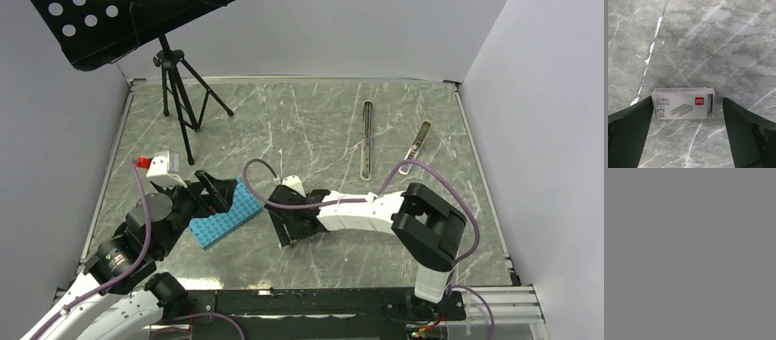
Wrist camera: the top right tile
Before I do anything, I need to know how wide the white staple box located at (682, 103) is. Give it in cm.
3.2 cm
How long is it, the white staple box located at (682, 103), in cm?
6.1 cm
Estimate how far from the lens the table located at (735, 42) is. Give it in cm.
12.7 cm
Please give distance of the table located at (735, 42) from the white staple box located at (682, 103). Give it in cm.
7.7 cm
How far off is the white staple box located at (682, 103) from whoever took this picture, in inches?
5.3 in
